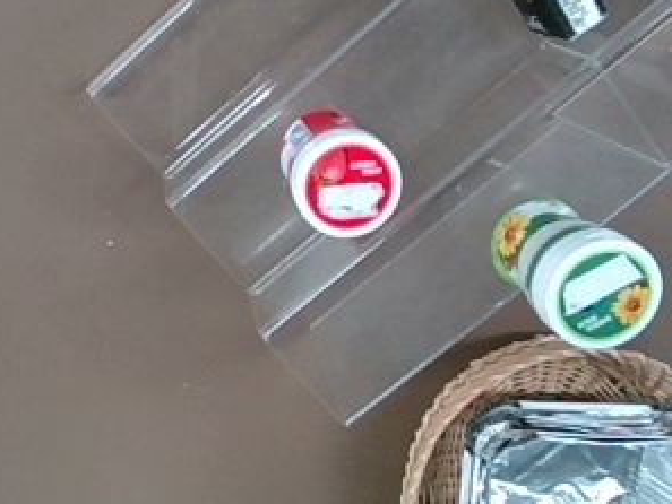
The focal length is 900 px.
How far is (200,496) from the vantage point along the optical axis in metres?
0.689

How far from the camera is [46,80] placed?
56.8cm

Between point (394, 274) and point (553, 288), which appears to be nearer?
point (553, 288)

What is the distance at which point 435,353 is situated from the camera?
23.18 inches

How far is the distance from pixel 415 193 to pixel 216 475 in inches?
10.49

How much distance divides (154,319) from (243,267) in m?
0.080

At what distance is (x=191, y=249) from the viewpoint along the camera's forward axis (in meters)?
0.624

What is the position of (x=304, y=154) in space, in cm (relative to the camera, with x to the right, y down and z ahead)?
(-1.5, -4.4, 40.4)

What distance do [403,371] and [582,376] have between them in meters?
0.168

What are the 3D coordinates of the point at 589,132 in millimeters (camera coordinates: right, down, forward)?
(148, -71, 556)

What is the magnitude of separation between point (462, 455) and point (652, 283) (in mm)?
313

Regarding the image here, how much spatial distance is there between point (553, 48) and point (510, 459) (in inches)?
11.37

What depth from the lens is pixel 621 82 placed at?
569 millimetres

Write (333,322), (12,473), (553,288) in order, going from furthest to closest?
(12,473), (333,322), (553,288)

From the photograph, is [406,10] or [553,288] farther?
[406,10]

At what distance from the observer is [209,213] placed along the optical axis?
0.599 metres

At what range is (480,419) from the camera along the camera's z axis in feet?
2.177

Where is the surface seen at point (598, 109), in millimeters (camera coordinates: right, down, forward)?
(155, -86, 564)

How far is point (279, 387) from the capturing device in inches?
26.34

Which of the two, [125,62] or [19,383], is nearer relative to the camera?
[125,62]

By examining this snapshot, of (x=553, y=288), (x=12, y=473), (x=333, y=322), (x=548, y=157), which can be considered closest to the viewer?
(x=553, y=288)

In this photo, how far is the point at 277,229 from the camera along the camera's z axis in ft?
1.988

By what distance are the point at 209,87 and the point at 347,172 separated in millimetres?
217
